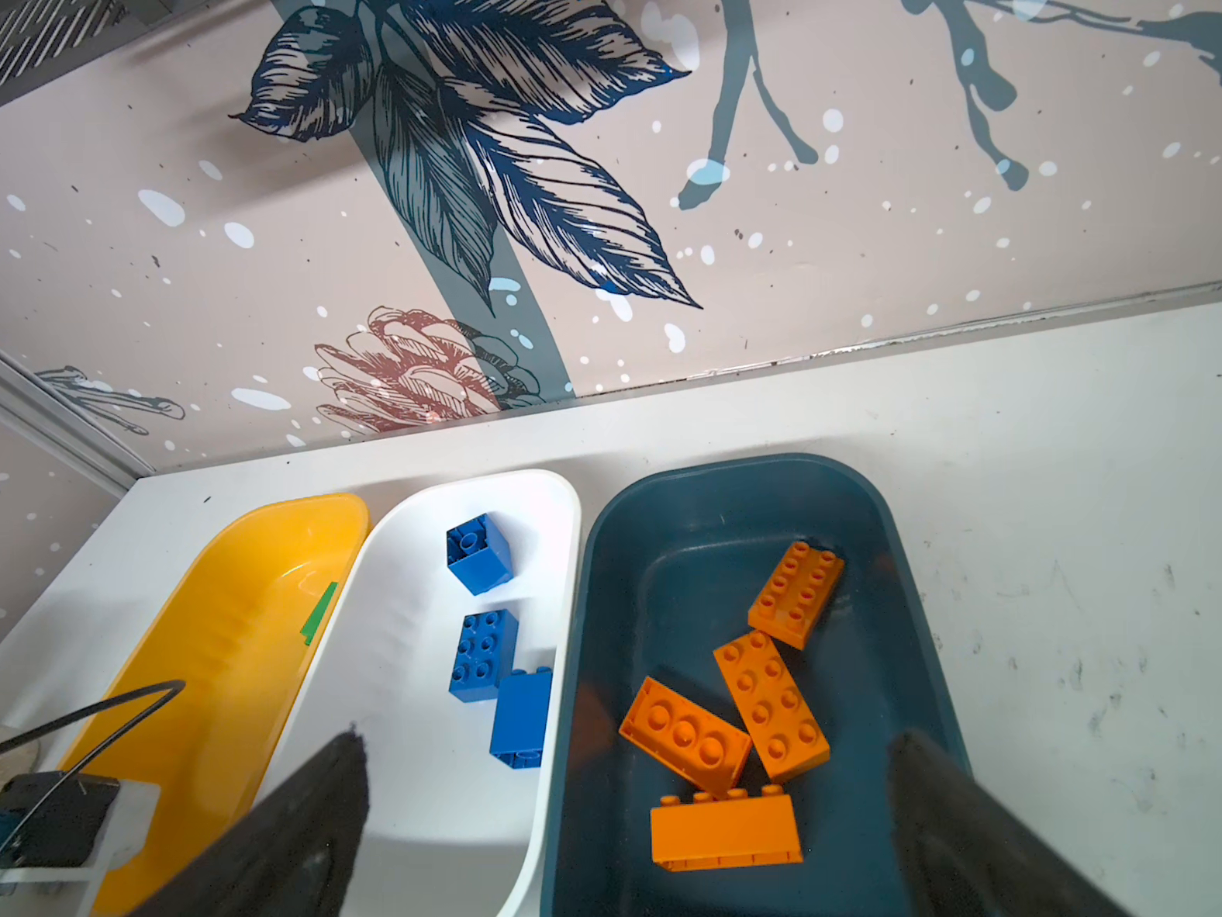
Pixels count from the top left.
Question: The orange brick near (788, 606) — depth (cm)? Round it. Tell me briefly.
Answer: The distance between the lens and the orange brick near (788, 606) is 29 centimetres.

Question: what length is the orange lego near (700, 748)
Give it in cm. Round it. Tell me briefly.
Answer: The maximum extent of the orange lego near (700, 748) is roughly 6 centimetres.

